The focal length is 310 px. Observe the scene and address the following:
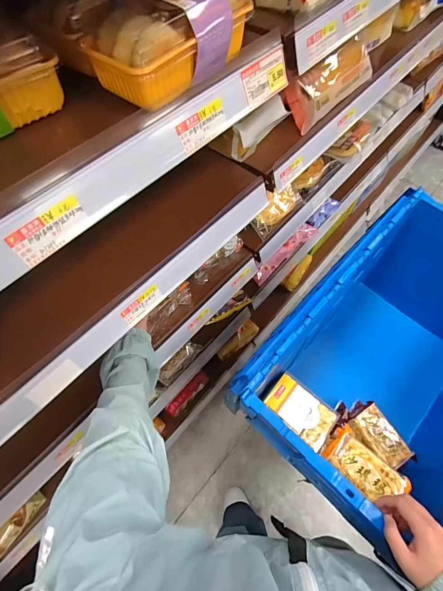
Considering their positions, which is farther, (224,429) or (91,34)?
(224,429)

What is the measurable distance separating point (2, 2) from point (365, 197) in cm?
157.7

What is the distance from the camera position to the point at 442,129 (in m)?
2.001

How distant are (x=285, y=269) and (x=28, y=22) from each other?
2.972 feet

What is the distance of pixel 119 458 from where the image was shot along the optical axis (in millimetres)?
322

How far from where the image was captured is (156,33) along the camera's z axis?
242mm

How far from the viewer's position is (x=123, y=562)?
0.212m

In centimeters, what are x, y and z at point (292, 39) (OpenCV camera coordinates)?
(8.1, -29.5, 34.9)

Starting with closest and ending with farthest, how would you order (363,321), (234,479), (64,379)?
(64,379) < (363,321) < (234,479)

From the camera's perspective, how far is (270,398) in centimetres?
64.0

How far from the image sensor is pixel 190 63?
275 mm

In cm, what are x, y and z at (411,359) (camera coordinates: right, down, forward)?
(55.0, 18.3, 91.1)

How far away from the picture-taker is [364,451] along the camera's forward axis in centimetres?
57.6

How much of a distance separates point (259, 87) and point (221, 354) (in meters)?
0.970

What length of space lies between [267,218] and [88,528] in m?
0.650

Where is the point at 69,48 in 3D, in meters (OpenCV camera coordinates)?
(-0.144, -0.233, 0.283)

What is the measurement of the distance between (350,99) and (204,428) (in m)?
1.204

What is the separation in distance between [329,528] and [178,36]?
56.64 inches

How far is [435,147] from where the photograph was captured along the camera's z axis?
210.7 centimetres

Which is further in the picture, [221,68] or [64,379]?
[64,379]

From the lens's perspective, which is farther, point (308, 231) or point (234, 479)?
point (234, 479)

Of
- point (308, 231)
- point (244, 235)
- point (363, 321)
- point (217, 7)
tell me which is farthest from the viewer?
point (308, 231)

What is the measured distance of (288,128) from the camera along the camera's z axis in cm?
57.6
